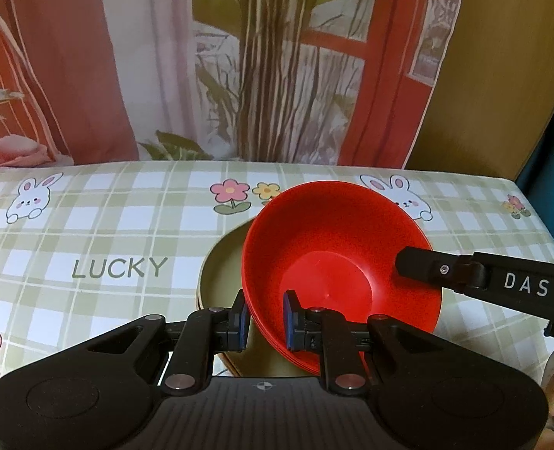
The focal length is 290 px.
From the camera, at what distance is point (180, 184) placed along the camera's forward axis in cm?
29.6

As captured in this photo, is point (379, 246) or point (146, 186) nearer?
point (379, 246)

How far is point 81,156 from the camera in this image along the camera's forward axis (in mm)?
331

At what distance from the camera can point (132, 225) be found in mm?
248

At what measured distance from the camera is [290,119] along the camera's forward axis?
1.110ft

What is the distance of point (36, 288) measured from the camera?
181 mm

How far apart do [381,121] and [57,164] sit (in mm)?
458

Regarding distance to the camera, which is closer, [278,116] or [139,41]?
[139,41]

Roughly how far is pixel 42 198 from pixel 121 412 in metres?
0.33

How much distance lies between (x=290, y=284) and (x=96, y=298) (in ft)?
0.49

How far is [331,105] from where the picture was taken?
31.7cm

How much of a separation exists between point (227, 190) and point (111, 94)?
7.08 inches

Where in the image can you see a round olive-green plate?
(224, 268)

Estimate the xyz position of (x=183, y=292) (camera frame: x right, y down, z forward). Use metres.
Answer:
(-0.070, 0.051, 0.207)

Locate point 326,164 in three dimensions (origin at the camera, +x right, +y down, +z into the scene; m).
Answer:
(0.070, -0.084, 0.397)

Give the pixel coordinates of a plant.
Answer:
(262, 63)

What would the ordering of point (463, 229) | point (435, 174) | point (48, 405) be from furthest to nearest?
point (435, 174)
point (463, 229)
point (48, 405)

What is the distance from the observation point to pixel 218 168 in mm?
322

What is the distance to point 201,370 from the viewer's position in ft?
0.20
